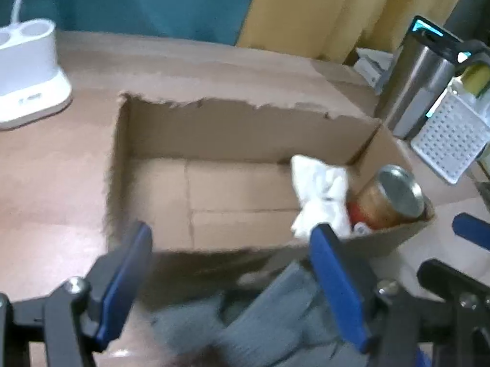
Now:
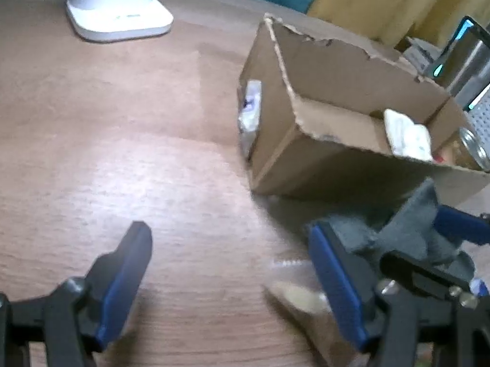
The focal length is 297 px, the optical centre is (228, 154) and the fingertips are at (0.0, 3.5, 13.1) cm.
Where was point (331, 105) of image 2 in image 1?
[225, 162]
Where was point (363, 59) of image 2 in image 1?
[247, 111]
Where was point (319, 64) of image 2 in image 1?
[194, 127]
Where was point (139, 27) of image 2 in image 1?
[39, 108]
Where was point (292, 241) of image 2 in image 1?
[138, 330]
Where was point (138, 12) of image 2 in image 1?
[39, 92]
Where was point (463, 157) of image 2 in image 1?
[383, 206]
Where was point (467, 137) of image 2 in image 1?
[395, 176]
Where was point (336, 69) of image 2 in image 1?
[218, 127]
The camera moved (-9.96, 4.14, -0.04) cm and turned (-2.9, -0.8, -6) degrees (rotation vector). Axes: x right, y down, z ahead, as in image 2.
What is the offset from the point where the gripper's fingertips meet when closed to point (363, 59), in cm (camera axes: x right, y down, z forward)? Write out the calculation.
Match in image 1: (247, 111)
Lens distortion: too large to triangulate
Depth ≈ 24.0 cm
Right of the camera ≈ 12.3 cm
Down from the camera ≈ -8.7 cm
From the fingertips = (right, down, depth) - fingertips = (12.3, -8.7, 24.0) - (0.0, 3.5, 13.1) = (12.3, -12.2, 10.9) cm
Would closing now pinch that exact spot? no
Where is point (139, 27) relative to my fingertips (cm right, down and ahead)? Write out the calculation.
Match in image 1: (39, 108)
Lens distortion: too large to triangulate
Depth ≈ 25.2 cm
Right of the camera ≈ -8.3 cm
Down from the camera ≈ -11.9 cm
From the fingertips = (right, down, depth) - fingertips = (-8.3, -11.9, 25.2) - (0.0, 3.5, 13.1) = (-8.3, -15.4, 12.1) cm
Would closing now pinch that exact spot? no
